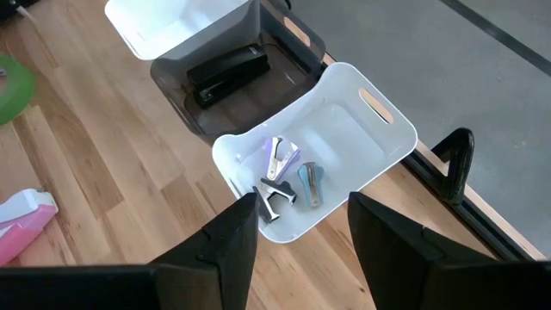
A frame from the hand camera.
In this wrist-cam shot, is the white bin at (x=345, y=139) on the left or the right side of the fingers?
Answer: Right.
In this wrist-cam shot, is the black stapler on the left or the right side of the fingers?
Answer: Left.
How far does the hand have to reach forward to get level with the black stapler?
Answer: About 0.303 metres.
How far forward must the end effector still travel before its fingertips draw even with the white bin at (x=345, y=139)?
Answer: About 0.268 metres.
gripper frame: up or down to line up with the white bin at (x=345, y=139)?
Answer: Down.
